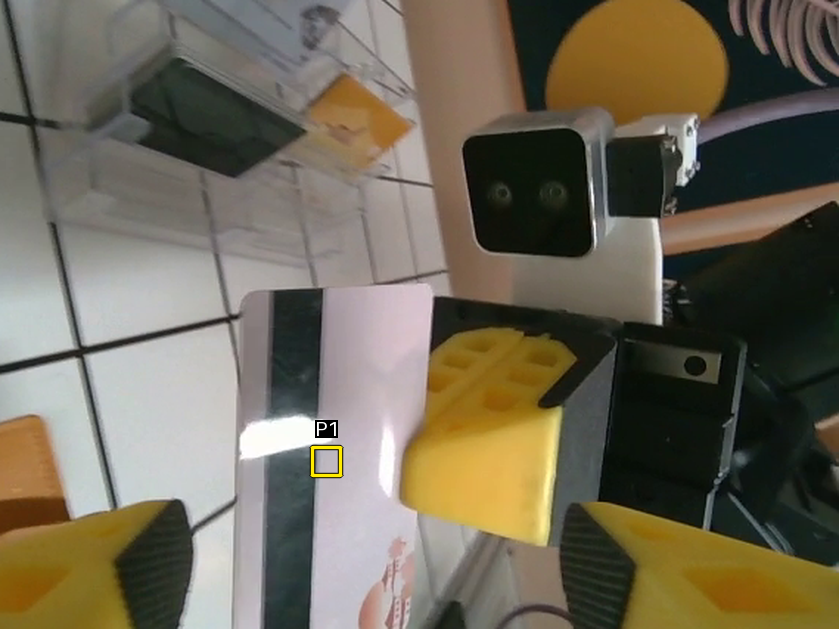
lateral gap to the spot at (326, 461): left 10 mm
